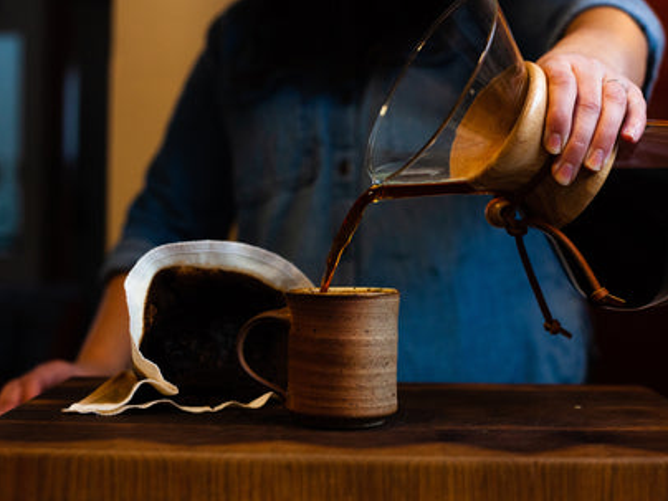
how wide would u say the cloth coffee filter is
[A] 0.620 meters
[B] 0.142 meters
[C] 0.296 meters
[B]
In this image, is the ceramic mug narrower than 0.15 meters?
[A] No
[B] Yes
[B]
